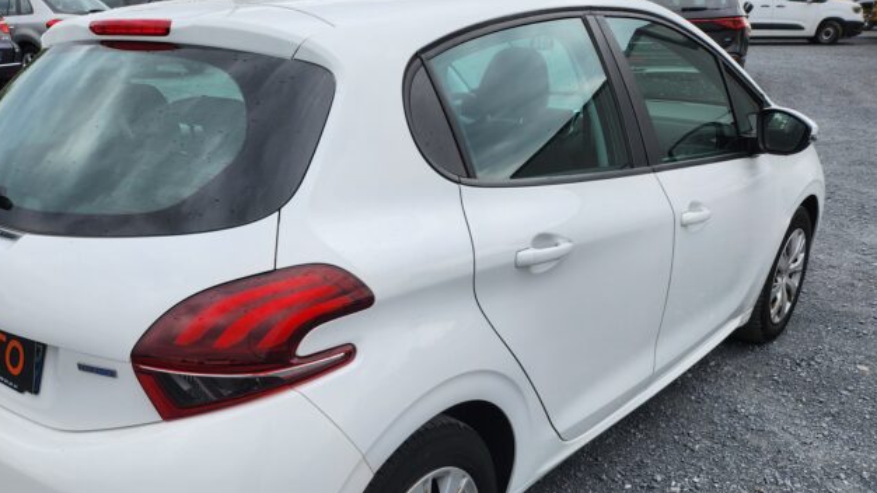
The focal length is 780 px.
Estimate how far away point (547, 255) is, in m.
1.50
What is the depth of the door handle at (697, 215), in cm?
210.6
